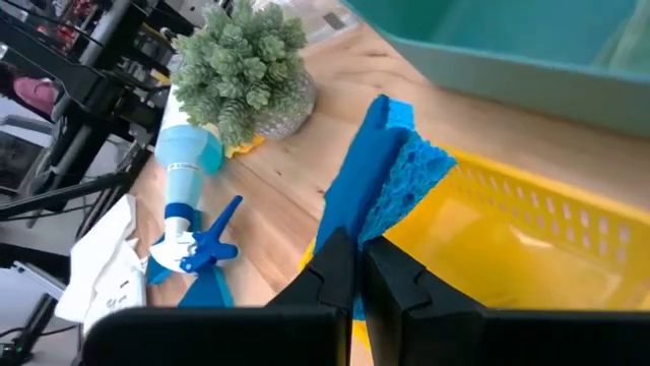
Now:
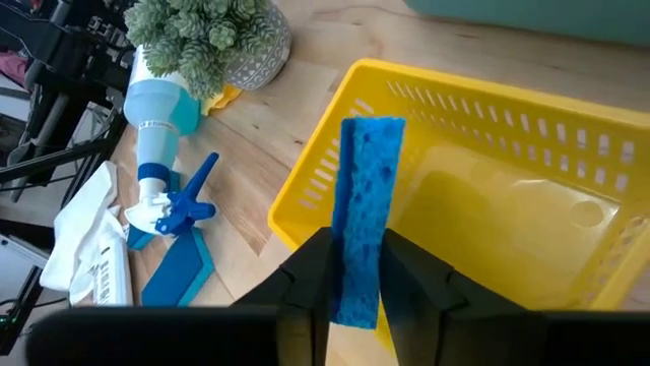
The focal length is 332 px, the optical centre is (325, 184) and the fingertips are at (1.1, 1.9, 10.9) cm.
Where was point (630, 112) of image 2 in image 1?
[625, 205]
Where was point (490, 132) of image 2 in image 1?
[503, 201]
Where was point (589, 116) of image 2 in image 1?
[590, 203]
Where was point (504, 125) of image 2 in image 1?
[516, 198]
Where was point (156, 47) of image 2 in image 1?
[199, 104]
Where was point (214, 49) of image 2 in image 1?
[249, 107]
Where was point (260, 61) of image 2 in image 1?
[287, 116]
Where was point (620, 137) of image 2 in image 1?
[617, 223]
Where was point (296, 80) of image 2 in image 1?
[317, 133]
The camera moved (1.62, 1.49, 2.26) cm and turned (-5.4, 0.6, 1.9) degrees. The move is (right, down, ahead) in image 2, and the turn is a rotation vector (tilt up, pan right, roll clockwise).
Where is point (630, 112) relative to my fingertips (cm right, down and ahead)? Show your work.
Same point in image 1: (625, 205)
Lens distortion: small
With the camera's turn undone = (625, 205) rotated by (5.4, -0.6, -1.9) degrees = (619, 164)
Shift in y = 164 - 112 = 52 px
Pixels from centre = 164 - 184 = -20 px
Depth = (focal length · move down - pixels from centre · move ahead) / shift = (332 · 1.49 - (-20) · 2.26) / 52 = (494.68 - (-45.2)) / 52 = 539.88 / 52 = 10.4 cm
Right of the camera ≈ 9.7 cm
Down from the camera ≈ -2.3 cm
From the fingertips = (right, down, depth) - fingertips = (9.7, -2.3, 10.4) - (1.1, 1.9, 10.9) = (8.6, -4.2, -0.5) cm
Is that point where the fingertips would close? no
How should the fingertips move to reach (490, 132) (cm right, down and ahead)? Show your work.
Same point in image 1: (503, 201)
Lens distortion: small
With the camera's turn undone = (503, 201) rotated by (5.4, -0.6, -1.9) degrees = (499, 164)
Shift in y = 164 - 132 = 32 px
Pixels from centre = 164 - 184 = -20 px
Depth = (focal length · move down - pixels from centre · move ahead) / shift = (332 · 1.49 - (-20) · 2.26) / 32 = (494.68 - (-45.2)) / 32 = 539.88 / 32 = 16.9 cm
Right of the camera = (x - centre x) · depth / focal length = (490 - 325) · 16.9 / 332 = 8.4 cm
Down from the camera = (y - centre y) · depth / focal length = (132 - 184) · 16.9 / 332 = -2.6 cm
From the fingertips = (right, down, depth) - fingertips = (8.4, -2.6, 16.9) - (1.1, 1.9, 10.9) = (7.3, -4.5, 6.0) cm
Is that point where the fingertips would close? no
